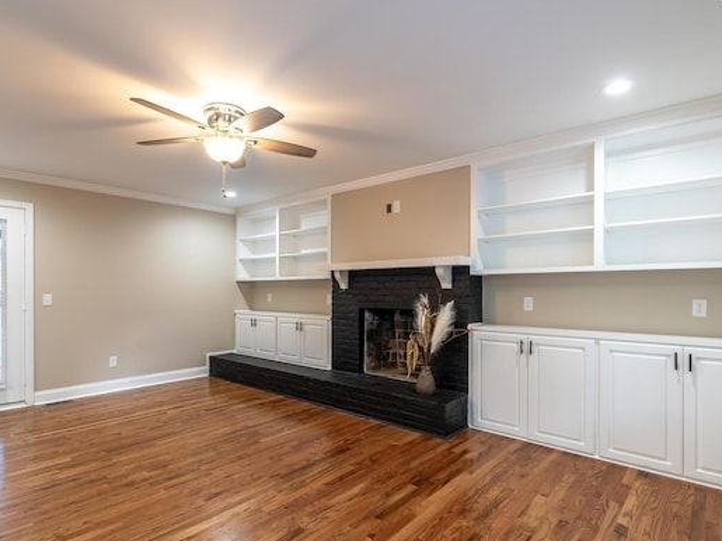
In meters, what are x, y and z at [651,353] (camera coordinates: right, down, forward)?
(2.02, 0.59, 3.14)

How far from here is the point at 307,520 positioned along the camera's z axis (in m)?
2.35

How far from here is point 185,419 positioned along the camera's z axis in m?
4.06

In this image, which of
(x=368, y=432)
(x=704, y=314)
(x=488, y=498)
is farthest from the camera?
(x=368, y=432)

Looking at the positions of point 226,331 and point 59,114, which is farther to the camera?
point 226,331

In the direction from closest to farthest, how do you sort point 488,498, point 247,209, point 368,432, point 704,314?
point 488,498
point 704,314
point 368,432
point 247,209

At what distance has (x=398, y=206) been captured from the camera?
4.70 m

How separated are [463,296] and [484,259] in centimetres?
43

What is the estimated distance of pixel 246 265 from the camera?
659 cm

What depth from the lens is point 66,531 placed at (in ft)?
7.09

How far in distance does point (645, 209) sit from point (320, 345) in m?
3.59

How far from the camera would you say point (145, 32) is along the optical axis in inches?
79.6

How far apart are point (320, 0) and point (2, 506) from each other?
10.7ft

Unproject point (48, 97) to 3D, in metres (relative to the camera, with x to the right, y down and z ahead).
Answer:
(-2.02, -1.11, 2.65)

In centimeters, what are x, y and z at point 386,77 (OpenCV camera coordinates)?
(14, -114, 257)

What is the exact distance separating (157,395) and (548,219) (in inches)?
182

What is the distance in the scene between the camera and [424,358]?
4171 millimetres

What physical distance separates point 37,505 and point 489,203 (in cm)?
416

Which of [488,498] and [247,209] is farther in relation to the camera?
[247,209]

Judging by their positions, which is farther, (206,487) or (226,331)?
(226,331)

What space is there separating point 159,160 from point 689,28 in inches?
157

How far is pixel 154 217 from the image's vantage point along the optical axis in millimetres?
5574

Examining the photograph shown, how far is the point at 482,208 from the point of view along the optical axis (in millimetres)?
4102
